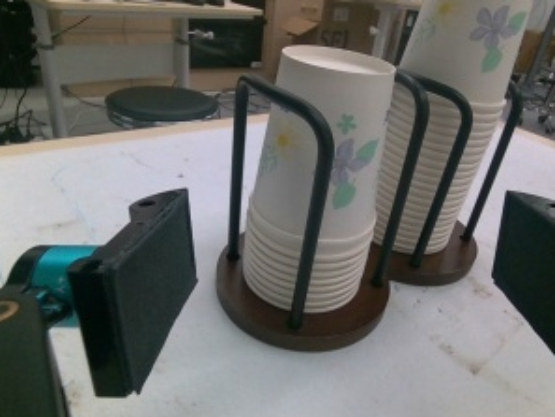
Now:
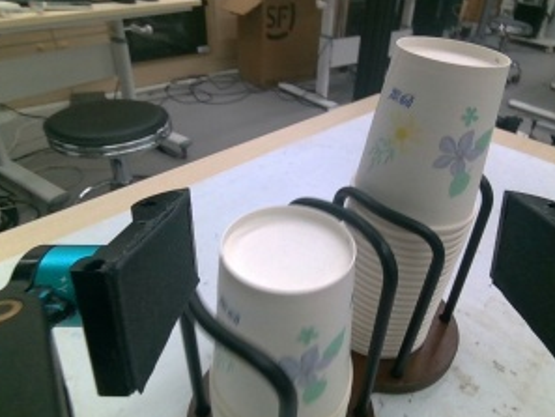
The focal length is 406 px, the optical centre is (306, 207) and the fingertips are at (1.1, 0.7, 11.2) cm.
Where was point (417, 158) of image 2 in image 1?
[456, 30]
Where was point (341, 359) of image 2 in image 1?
[371, 171]
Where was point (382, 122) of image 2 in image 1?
[428, 2]
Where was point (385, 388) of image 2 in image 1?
[402, 274]
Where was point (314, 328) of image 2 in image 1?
[353, 118]
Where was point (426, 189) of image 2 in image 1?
[462, 63]
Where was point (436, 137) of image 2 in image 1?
[474, 8]
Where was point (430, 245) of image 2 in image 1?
[460, 109]
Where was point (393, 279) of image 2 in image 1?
[422, 126]
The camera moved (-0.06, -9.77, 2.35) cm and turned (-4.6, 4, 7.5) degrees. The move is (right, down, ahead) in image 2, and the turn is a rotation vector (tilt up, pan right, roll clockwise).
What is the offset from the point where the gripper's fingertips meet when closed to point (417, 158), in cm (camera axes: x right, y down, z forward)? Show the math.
In image 1: (456, 30)
Lens distortion: small
Without the rotation = (456, 30) rotated by (4.6, -4, -7.5) degrees = (403, -23)
Disparity in y = -23 - 158 = -181 px
Pixels from centre = -23 - 207 = -230 px
Depth = (focal length × move down - pixels from centre × move ahead) / disparity = (406 × (-9.77) - (-230) × 2.35) / (-181) = (-3966.62 - (-540.5)) / (-181) = -3426.12 / (-181) = 18.9 cm
Right of the camera = (x - centre x) × depth / focal length = (417 - 306) × 18.9 / 406 = 5.2 cm
Down from the camera = (y - centre y) × depth / focal length = (158 - 207) × 18.9 / 406 = -2.3 cm
From the fingertips = (right, down, depth) - fingertips = (5.2, -2.3, 18.9) - (1.1, 0.7, 11.2) = (4.1, -3.0, 7.7) cm
If I closed now, would that point be between the fingertips? no
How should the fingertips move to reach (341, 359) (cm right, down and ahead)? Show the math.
In image 1: (371, 171)
Lens distortion: small
Without the rotation = (371, 171) rotated by (4.6, -4, -7.5) degrees = (335, 132)
Disparity in y = 132 - 359 = -227 px
Pixels from centre = 132 - 207 = -75 px
Depth = (focal length × move down - pixels from centre × move ahead) / disparity = (406 × (-9.77) - (-75) × 2.35) / (-227) = (-3966.62 - (-176.25)) / (-227) = -3790.37 / (-227) = 16.7 cm
Right of the camera = (x - centre x) × depth / focal length = (341 - 306) × 16.7 / 406 = 1.4 cm
Down from the camera = (y - centre y) × depth / focal length = (359 - 207) × 16.7 / 406 = 6.3 cm
From the fingertips = (right, down, depth) - fingertips = (1.4, 6.3, 16.7) - (1.1, 0.7, 11.2) = (0.3, 5.6, 5.5) cm
If I closed now, would that point be between the fingertips? no
